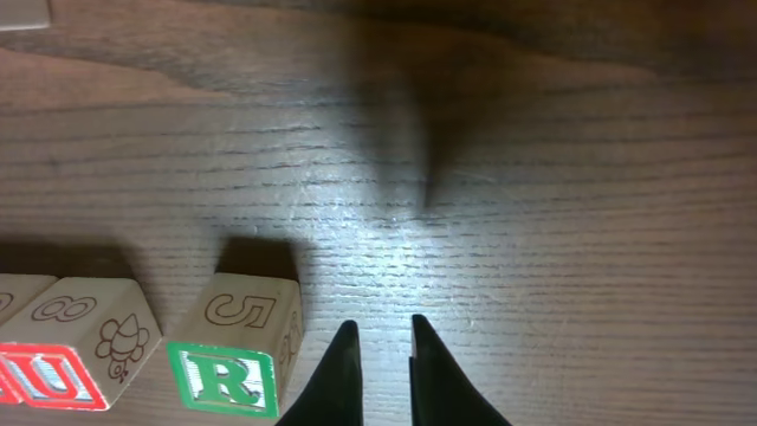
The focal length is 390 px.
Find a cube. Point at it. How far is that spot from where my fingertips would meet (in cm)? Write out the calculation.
Where the fingertips would meet: at (374, 352), depth ~ 9.5 cm
Cube: at (232, 348), depth ~ 10.2 cm
Ahead = object depth - fingertip depth = 10.2 - 9.5 = 0.7 cm
Right of the fingertips ~ -3.8 cm
Down from the fingertips ~ 0.2 cm
Total distance = sqrt(ahead**2 + right**2 + down**2) = sqrt(0.7**2 + (-3.8)**2 + 0.2**2) = 3.9 cm
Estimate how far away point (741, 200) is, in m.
0.10
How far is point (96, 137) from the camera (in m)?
0.11
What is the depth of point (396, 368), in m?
0.14
